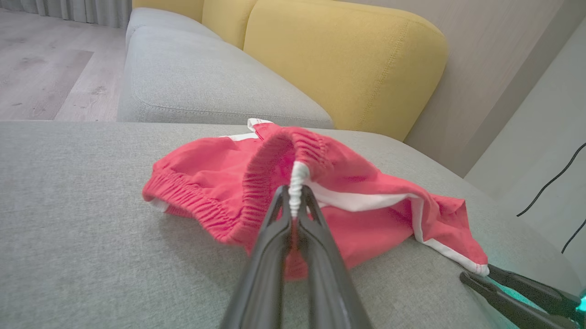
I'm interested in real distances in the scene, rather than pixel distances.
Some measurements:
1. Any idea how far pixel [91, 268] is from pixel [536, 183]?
approx. 119.6 centimeters
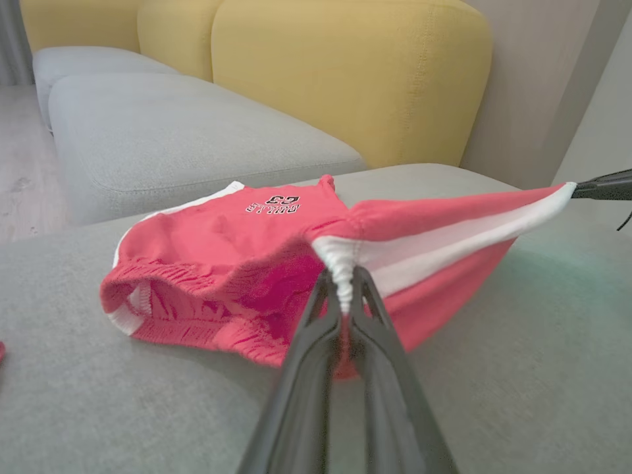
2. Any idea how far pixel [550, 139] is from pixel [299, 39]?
approx. 74.0 centimeters
